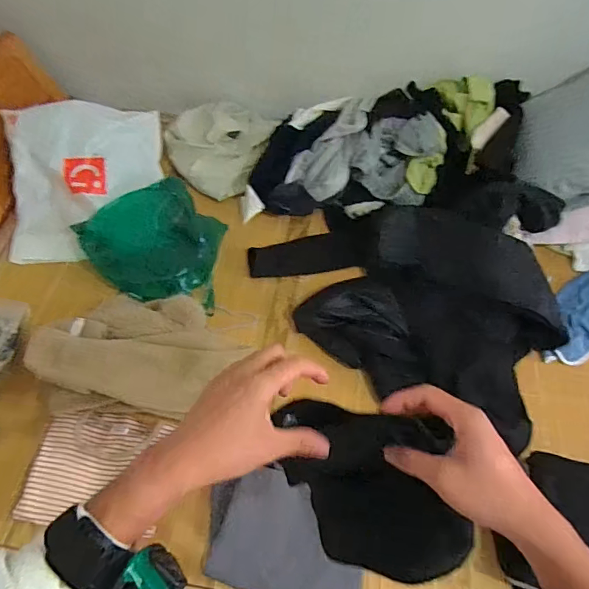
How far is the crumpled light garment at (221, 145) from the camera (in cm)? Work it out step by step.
Edges: (237, 104), (193, 188)
True span ≈ 31.2 cm
Apparent span = √((237 - 193)² + (188 - 104)²) = 95 px
Focal length ≈ 450 px
Distance from the camera = focal length · true span / apparent span = 450 · 31.2 / 95 = 147.8 cm
